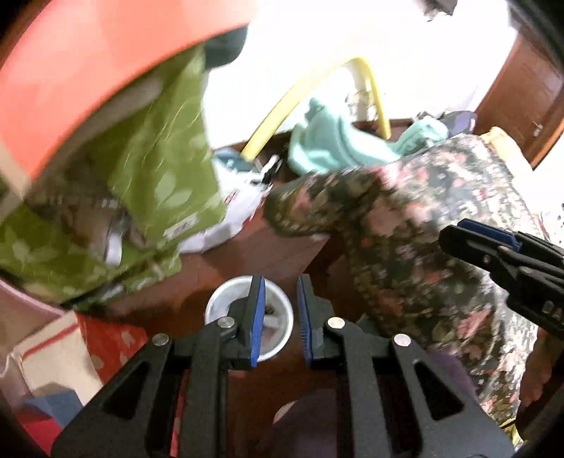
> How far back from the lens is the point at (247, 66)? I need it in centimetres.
54.8 cm.
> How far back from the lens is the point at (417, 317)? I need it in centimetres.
26.8 cm.
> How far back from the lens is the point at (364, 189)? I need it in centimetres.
28.8 cm.
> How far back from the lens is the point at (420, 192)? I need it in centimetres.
24.9 cm.
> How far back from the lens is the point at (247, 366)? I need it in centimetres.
6.6 cm.
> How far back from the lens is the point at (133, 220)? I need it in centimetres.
25.9 cm.
